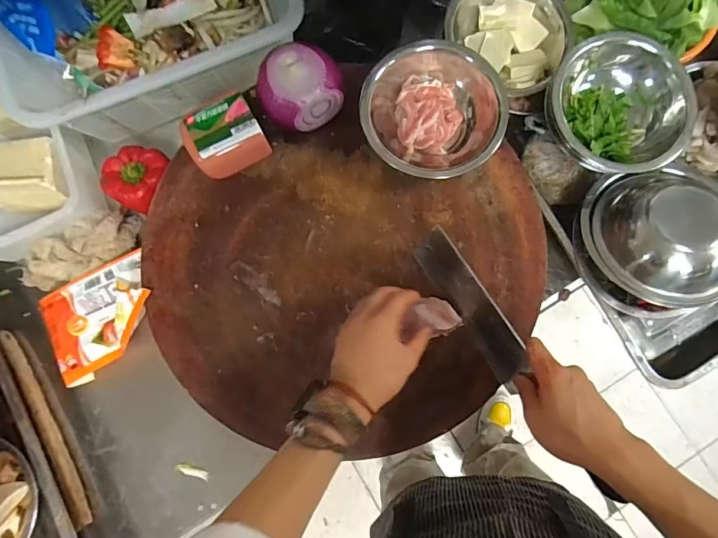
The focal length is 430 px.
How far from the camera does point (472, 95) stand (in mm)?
505

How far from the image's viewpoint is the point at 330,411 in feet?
1.271

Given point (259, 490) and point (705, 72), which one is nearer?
point (259, 490)

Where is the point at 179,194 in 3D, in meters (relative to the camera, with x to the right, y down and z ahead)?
(-0.221, -0.093, 0.557)

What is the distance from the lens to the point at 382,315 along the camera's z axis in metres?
0.431

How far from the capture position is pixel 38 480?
1.840ft

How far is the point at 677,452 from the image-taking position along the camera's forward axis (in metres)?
1.197

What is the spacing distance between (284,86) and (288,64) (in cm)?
2.9

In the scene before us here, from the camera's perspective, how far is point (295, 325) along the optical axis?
1.702 feet

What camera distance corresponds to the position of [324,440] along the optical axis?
0.370 metres

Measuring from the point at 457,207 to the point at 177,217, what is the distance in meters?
0.348

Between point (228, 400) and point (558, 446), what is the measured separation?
358mm

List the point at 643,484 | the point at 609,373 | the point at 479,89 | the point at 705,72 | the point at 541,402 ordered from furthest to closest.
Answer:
the point at 609,373, the point at 705,72, the point at 479,89, the point at 541,402, the point at 643,484

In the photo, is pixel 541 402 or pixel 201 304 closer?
pixel 541 402

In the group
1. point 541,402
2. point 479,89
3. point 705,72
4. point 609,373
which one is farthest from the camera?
point 609,373

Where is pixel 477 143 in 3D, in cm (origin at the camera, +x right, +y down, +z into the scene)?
(14.8, -15.5, 51.3)

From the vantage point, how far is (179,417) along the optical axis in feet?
1.938

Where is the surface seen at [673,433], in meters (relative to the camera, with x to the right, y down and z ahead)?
(0.962, 0.504, 1.212)

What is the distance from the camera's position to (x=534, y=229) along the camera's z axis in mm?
510

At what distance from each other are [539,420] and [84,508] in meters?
0.568

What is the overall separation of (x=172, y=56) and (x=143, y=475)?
0.562m
